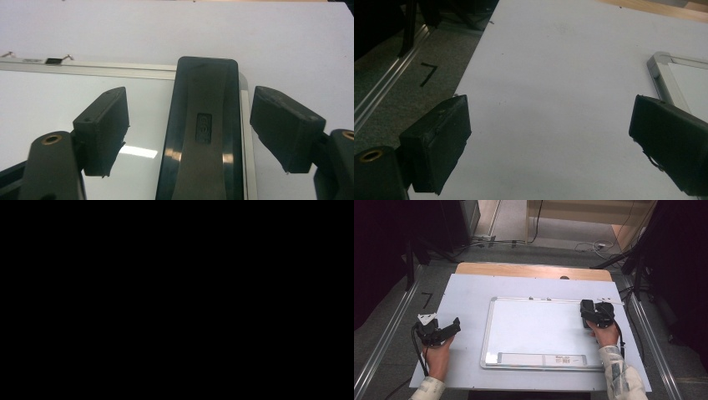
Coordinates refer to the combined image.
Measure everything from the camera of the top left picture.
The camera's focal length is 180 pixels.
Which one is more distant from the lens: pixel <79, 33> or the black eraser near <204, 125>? Pixel <79, 33>.
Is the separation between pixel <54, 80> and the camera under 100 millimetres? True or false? False.
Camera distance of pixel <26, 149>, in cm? 15.4 centimetres.
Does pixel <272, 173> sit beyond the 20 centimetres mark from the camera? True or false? False.
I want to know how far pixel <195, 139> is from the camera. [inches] 4.7 inches.
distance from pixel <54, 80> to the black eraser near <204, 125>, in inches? 6.5 inches.
